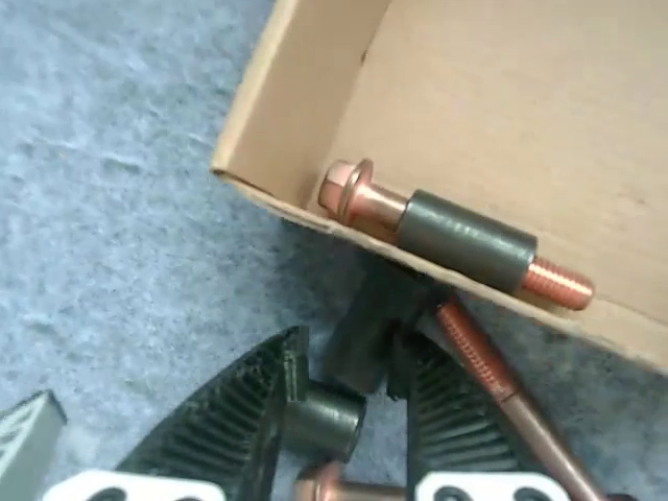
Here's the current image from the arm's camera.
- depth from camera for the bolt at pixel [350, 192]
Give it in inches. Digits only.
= 5
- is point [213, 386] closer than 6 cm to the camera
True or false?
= False.
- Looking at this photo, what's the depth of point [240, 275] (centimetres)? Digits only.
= 15
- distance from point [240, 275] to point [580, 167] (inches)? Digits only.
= 4
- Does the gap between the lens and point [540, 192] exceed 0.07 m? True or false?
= True.
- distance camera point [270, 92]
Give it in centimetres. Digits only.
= 10
